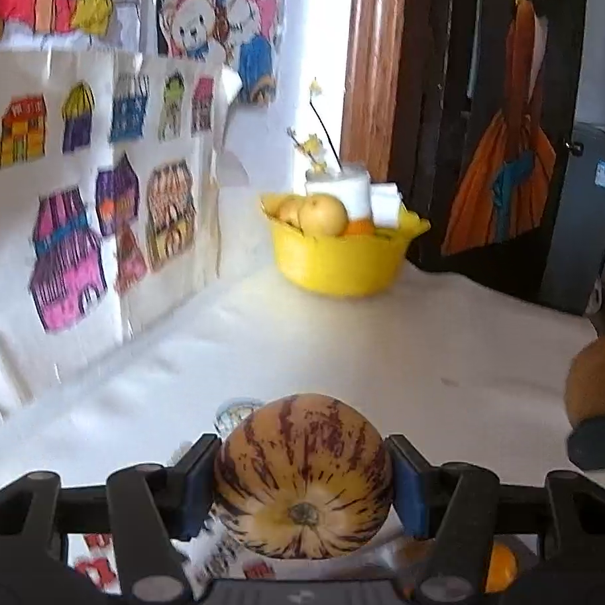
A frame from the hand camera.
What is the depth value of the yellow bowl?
about 57.8 centimeters
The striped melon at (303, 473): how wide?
about 4.7 centimeters
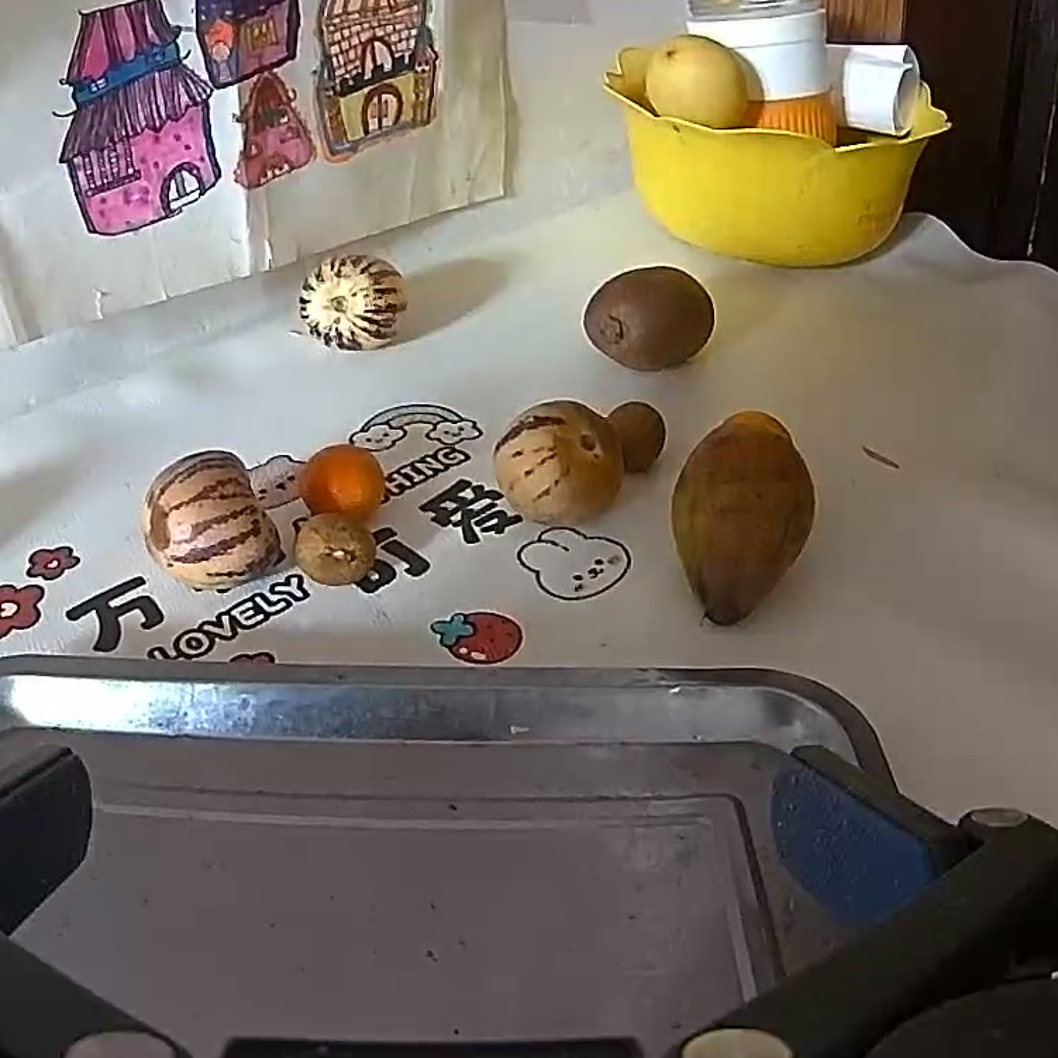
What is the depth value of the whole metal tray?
about 29.4 centimeters
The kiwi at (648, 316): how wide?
about 6.3 centimeters
